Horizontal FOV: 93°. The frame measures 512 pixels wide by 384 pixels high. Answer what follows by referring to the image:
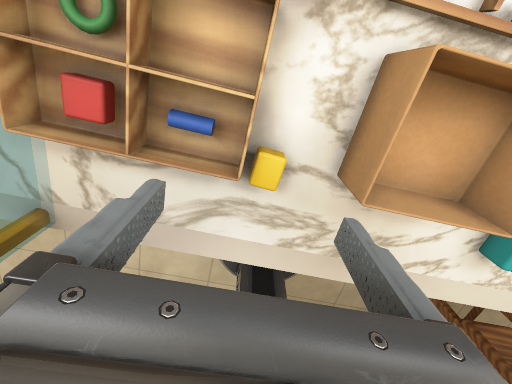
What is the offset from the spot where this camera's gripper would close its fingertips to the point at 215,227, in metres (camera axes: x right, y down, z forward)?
(-0.052, 0.033, 0.165)

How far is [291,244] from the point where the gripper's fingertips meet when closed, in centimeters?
19.2

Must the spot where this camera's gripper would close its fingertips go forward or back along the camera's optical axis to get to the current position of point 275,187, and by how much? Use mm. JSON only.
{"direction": "forward", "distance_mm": 111}

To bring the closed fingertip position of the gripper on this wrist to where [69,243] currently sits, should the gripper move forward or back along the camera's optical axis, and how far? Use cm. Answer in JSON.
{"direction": "back", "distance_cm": 7.1}

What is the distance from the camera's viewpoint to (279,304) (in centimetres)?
6.2

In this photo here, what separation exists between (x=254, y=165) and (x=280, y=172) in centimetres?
2.8

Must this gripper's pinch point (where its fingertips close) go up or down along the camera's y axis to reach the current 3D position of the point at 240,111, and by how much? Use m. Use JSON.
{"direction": "up", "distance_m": 0.097}

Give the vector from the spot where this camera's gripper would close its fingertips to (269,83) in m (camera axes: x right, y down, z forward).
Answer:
(0.014, -0.123, 0.092)

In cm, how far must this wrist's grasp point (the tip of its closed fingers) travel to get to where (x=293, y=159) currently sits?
14.3

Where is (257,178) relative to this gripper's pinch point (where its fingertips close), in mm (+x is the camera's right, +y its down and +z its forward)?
(2, -28, 106)

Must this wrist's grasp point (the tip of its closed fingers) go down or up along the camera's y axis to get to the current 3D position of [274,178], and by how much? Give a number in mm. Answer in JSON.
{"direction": "up", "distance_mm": 28}

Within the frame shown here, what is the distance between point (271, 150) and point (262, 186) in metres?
0.040

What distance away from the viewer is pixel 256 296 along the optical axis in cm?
6.3

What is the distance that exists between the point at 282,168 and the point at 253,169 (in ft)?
0.100

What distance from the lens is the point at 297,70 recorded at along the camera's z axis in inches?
9.42

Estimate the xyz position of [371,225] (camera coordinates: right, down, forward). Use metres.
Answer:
(0.150, 0.044, 0.316)

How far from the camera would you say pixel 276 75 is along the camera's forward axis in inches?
9.50

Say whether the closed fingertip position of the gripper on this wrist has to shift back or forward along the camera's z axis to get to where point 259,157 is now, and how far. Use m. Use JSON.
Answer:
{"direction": "forward", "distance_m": 0.096}

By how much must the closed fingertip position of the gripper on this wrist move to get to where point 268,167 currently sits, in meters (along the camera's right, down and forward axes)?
(0.014, -0.039, 0.101)

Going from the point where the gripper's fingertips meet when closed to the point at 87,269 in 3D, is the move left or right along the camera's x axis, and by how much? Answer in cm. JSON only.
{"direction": "left", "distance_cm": 4.0}
